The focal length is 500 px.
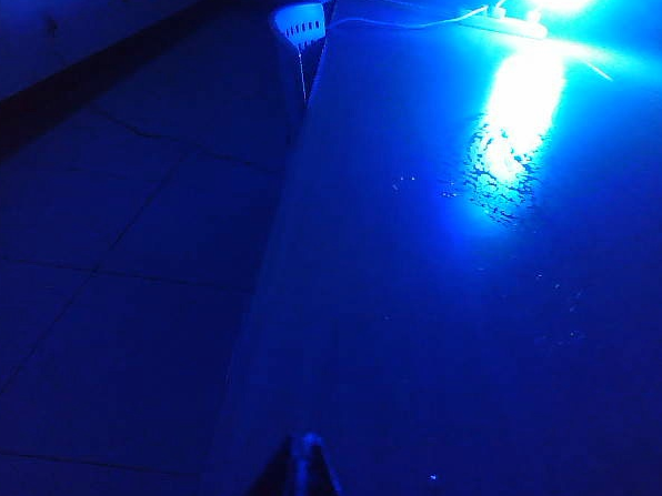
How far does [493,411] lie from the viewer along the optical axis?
280mm

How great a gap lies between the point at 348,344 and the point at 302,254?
0.10 metres

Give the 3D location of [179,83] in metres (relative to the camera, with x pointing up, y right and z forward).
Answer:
(0.970, -0.892, 3.027)

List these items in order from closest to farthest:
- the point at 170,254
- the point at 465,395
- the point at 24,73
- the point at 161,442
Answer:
the point at 465,395, the point at 161,442, the point at 170,254, the point at 24,73

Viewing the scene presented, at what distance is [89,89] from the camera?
9.124 feet

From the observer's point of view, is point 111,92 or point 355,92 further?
point 111,92

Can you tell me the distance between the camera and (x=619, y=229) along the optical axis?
48.5 centimetres

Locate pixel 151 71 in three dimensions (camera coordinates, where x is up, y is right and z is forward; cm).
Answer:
(107.7, -109.2, 314.0)

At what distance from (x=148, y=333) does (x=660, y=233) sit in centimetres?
121.8

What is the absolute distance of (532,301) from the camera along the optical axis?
1.220 ft

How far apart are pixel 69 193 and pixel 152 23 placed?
240.8 cm

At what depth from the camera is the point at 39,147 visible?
2.17 metres

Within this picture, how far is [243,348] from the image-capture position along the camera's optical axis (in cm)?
30.0

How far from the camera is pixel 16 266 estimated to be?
1.53 meters

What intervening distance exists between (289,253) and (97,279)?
4.321 feet

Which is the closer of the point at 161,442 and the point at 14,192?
the point at 161,442

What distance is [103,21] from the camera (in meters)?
3.02

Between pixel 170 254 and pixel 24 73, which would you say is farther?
pixel 24 73

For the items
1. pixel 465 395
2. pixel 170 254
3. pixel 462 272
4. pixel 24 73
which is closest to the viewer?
pixel 465 395

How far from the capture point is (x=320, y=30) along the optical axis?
3.434 feet

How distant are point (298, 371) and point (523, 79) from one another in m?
0.86

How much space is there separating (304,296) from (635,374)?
0.22 meters

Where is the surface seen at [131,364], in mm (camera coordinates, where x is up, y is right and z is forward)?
(-290, -494, 1272)
